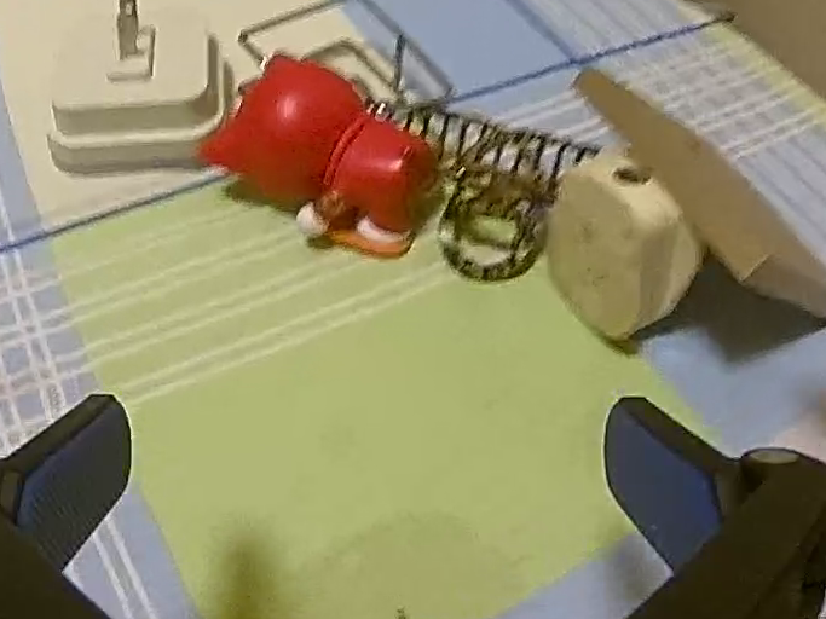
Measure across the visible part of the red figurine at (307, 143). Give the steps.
Physical size ≈ 6.8 cm
Edge pixels: (242, 97), (417, 222)
Size in the image = √((417 - 242)² + (222 - 97)²) = 215 px
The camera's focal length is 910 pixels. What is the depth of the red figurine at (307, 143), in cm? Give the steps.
Depth = focal length · physical size / size in the image = 910 · 6.8 / 215 = 28.8 cm
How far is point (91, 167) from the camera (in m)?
0.304
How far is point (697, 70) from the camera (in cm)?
37.1
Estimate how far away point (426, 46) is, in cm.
37.2
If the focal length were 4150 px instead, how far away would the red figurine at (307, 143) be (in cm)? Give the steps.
Depth = focal length · physical size / size in the image = 4150 · 6.8 / 215 = 131.3 cm
